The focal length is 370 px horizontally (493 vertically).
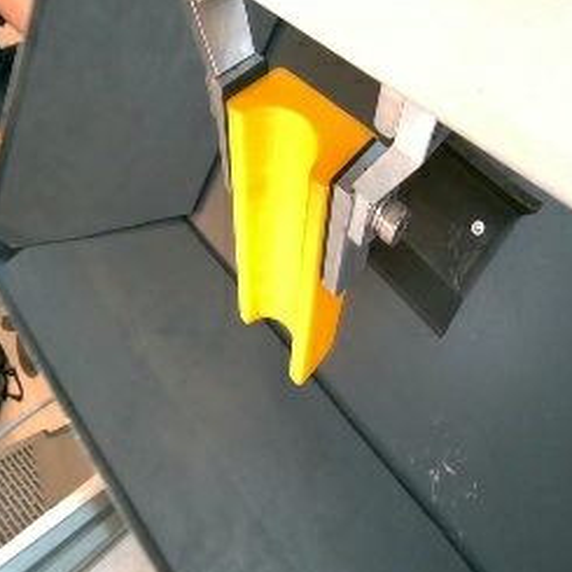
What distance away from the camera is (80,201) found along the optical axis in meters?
0.431

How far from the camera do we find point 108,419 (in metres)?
0.372

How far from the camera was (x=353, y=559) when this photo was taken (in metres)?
0.347

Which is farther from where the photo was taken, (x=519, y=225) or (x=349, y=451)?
(x=349, y=451)

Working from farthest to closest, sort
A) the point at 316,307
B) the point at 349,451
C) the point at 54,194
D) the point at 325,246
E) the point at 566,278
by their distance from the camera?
1. the point at 54,194
2. the point at 349,451
3. the point at 566,278
4. the point at 316,307
5. the point at 325,246

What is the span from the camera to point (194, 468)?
36.3cm

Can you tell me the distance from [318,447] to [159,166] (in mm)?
302

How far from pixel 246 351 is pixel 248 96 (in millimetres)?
300

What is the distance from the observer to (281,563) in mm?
340

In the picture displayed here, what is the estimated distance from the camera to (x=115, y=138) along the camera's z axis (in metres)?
0.410

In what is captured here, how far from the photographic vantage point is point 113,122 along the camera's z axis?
1.321ft

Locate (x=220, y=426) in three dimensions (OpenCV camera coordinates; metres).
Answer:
(-0.069, 0.111, 0.380)

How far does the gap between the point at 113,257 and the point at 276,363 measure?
22.4 cm

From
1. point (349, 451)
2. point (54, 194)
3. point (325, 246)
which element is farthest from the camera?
point (54, 194)

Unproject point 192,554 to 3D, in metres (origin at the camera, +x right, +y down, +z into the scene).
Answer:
(-0.088, 0.190, 0.336)

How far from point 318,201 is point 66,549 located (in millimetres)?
388

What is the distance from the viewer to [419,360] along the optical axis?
369 mm

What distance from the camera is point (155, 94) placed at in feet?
1.308

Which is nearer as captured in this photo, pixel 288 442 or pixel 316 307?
pixel 316 307

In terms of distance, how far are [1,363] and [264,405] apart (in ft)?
6.975

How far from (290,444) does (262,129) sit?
0.296 meters

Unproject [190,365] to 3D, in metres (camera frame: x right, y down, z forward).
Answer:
(-0.106, 0.066, 0.400)

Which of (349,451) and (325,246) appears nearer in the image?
(325,246)
